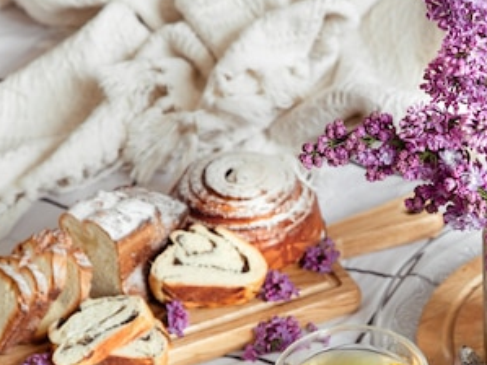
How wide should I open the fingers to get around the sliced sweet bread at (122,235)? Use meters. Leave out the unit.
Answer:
0.08
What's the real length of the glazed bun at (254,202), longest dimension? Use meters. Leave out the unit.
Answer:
0.11
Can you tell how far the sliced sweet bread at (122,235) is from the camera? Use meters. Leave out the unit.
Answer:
1.45
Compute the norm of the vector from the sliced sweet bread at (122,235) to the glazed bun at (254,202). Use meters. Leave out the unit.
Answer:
0.10
